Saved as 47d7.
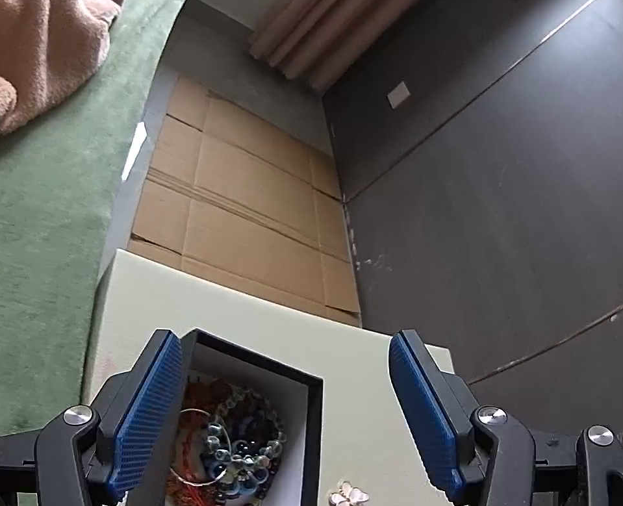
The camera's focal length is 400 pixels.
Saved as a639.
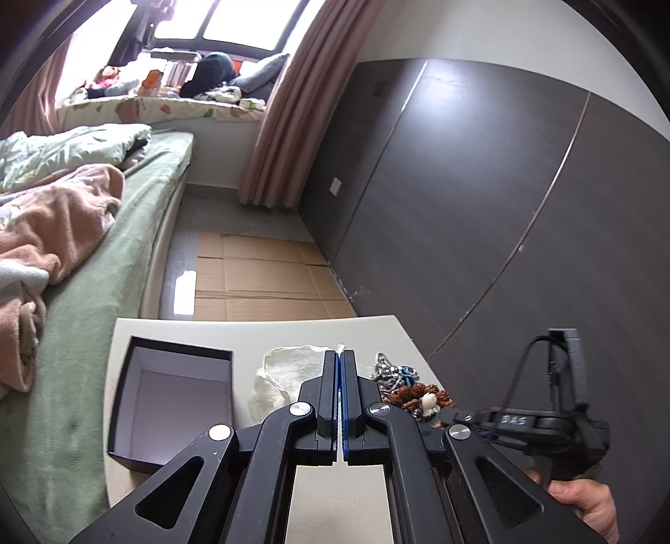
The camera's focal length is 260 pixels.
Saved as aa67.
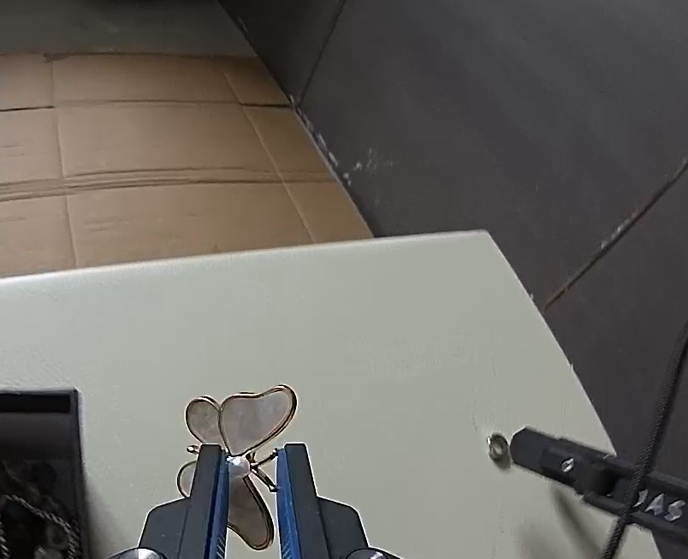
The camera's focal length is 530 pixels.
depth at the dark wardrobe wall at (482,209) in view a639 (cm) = 63.3
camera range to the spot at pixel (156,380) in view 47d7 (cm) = 9.5
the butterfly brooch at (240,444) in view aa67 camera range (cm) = 14.1
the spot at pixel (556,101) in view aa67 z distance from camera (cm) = 66.8
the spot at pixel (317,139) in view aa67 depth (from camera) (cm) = 114.9
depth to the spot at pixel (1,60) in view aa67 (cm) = 94.1
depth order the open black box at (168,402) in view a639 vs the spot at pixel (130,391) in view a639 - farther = open black box at (168,402) in view a639
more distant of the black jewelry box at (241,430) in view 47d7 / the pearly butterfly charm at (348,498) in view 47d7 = pearly butterfly charm
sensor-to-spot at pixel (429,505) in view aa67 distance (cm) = 22.3
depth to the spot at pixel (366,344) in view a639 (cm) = 37.5
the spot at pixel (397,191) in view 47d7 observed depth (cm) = 121.0
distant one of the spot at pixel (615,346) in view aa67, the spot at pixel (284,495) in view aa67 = spot at pixel (615,346) in view aa67
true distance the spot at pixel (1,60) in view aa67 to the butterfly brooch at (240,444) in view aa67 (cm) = 121.8
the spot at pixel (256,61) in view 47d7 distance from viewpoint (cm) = 154.6
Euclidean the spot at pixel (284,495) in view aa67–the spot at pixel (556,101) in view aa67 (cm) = 71.2
